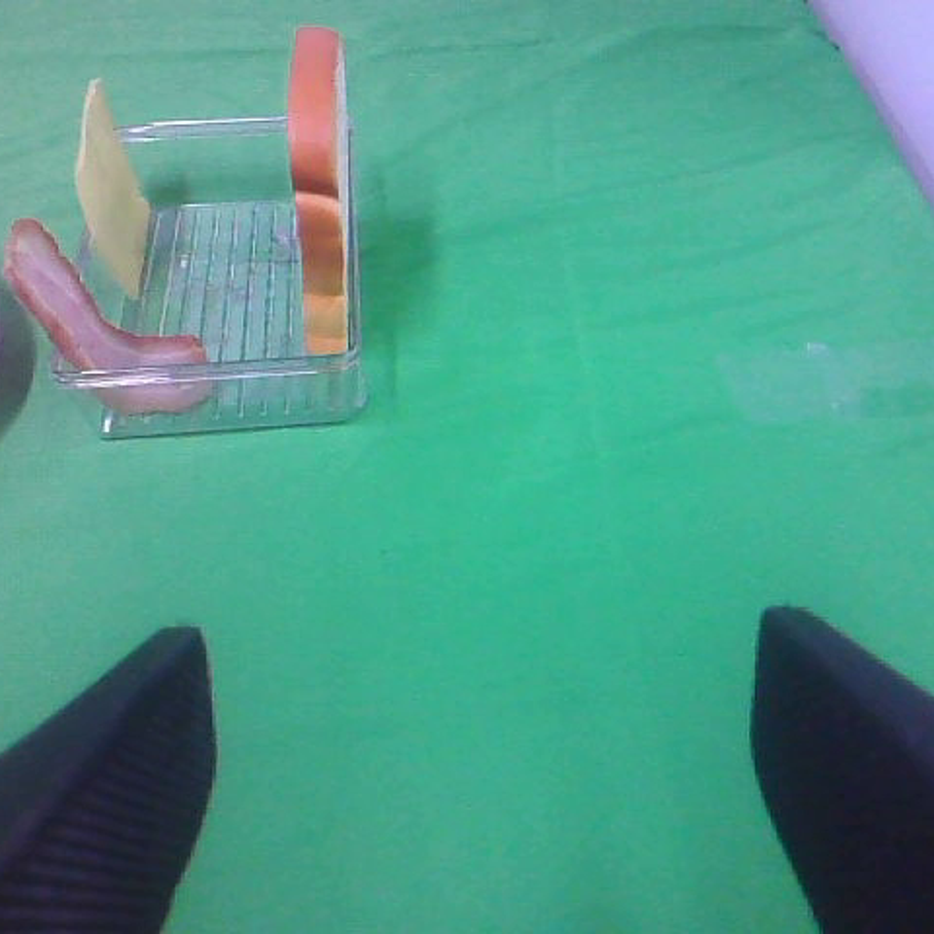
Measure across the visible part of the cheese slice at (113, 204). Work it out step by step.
Actual size ≈ 8.8 cm
Edge pixels: (83, 114), (139, 282)
Size in pixels = sqrt((139 - 83)^2 + (282 - 114)^2) = 177 px
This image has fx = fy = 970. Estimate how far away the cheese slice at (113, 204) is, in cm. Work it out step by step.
Depth = focal length * actual size / size in pixels = 970 * 8.8 / 177 = 48.2 cm
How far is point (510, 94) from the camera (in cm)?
64.4
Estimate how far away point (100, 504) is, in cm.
43.2
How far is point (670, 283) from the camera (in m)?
0.527
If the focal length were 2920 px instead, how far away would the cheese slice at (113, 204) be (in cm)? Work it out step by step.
Depth = focal length * actual size / size in pixels = 2920 * 8.8 / 177 = 145.2 cm
